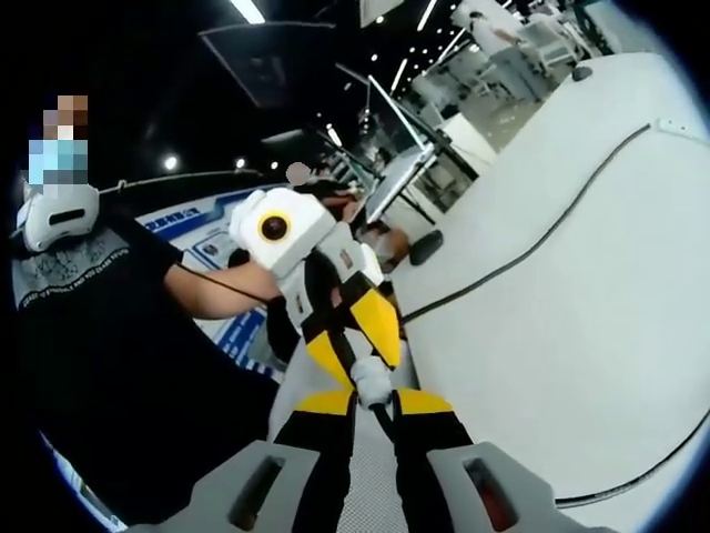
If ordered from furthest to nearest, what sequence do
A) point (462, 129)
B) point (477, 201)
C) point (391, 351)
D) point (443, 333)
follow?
point (462, 129)
point (477, 201)
point (443, 333)
point (391, 351)

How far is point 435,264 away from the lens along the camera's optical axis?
0.468m

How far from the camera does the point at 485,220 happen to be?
40.5 centimetres

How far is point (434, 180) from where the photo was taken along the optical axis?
8.113ft

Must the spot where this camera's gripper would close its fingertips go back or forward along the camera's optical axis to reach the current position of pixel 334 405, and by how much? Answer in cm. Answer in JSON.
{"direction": "back", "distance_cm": 3.9}

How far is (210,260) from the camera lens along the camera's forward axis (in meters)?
1.730

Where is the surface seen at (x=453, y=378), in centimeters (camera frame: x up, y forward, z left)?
(-12.5, 25.6, -10.8)

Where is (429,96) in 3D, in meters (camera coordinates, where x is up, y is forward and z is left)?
(3.923, 3.864, -1.406)

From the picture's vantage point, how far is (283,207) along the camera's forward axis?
0.172m

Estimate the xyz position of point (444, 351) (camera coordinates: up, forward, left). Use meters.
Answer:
(-0.103, 0.299, -0.109)

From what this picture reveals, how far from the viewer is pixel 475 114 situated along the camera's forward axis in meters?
3.670

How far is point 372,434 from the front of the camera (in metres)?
0.244

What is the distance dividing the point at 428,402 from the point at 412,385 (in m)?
0.255

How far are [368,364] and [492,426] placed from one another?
0.165 meters

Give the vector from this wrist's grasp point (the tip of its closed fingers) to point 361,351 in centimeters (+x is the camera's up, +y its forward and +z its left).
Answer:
(-5.6, 23.0, 1.0)

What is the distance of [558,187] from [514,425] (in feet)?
1.151

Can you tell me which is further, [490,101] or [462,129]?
[490,101]

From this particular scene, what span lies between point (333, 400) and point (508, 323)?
0.234 metres

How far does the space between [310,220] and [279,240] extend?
1.16 inches

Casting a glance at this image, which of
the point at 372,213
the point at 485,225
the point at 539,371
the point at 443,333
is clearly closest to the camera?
the point at 539,371

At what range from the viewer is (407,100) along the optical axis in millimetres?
3868

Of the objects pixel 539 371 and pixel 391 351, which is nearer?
pixel 391 351

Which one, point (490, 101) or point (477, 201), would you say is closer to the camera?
point (477, 201)

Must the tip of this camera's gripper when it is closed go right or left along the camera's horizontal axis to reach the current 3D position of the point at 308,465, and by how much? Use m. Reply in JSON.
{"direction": "left", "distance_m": 0.019}

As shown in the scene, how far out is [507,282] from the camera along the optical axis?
275 mm

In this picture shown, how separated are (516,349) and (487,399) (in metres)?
0.062

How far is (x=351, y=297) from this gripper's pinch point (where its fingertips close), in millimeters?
62
